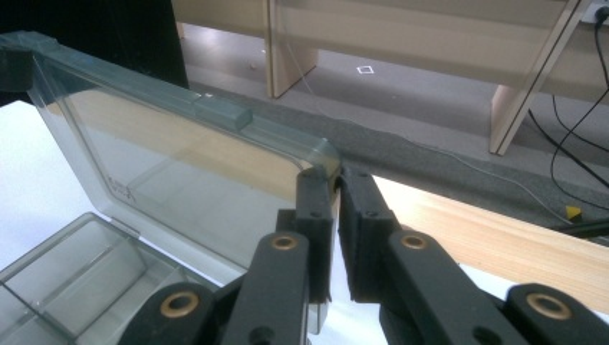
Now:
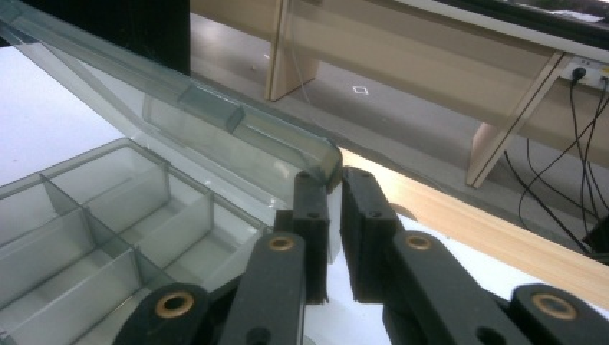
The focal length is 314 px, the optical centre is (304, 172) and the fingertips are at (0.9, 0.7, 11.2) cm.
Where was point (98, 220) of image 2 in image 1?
[59, 322]
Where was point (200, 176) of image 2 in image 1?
[170, 248]
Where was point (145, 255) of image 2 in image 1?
out of view
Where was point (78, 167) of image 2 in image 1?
[37, 260]
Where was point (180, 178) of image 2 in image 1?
[150, 252]
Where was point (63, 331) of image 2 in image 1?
out of view
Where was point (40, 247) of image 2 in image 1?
out of view
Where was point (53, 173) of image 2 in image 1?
[9, 274]
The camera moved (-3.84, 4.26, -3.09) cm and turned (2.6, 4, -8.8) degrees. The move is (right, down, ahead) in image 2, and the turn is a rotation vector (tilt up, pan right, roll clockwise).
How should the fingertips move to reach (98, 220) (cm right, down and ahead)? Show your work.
In image 1: (59, 322)
Lens distortion: small
With the camera's turn undone = (59, 322) rotated by (-2.6, -4, 8.8) degrees = (-8, 305)
Shift in x = -8 − 98 = -106 px
Pixels from centre = -8 − 304 = -312 px
Depth = (focal length × move right − pixels from centre × move ahead) / shift = (314 × (-3.84) − (-312) × (-3.09)) / (-106) = (-1205.76 − 964.08) / (-106) = -2169.84 / (-106) = 20.5 cm
Right of the camera ≈ -13.6 cm
Down from the camera ≈ 3.2 cm
Offset = (right, down, depth) − fingertips = (-13.6, 3.2, 20.5) − (0.9, 0.7, 11.2) = (-14.5, 2.5, 9.3) cm
Between the fingers? no
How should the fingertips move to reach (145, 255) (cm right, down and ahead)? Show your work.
In image 1: out of view, so can't triangulate
Depth by eye ≈ 19.3 cm
Right of the camera = (x − centre x) × depth / focal length = (145 − 304) × 19.3 / 314 = -9.8 cm
Down from the camera = (y − centre y) × depth / focal length = (255 − 172) × 19.3 / 314 = 5.1 cm
Offset = (right, down, depth) − fingertips = (-9.8, 5.1, 19.3) − (0.9, 0.7, 11.2) = (-10.7, 4.4, 8.1) cm
Between the fingers? no
